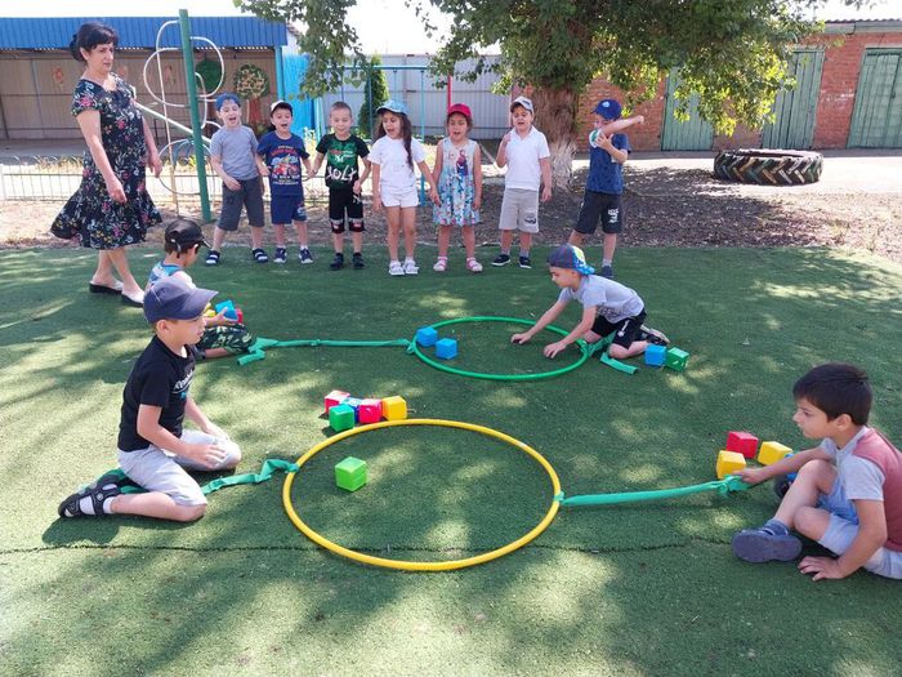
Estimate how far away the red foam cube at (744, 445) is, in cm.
400.4
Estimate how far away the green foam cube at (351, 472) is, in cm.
362.9
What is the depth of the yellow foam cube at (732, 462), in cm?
374.6
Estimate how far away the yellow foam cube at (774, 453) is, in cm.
392.2
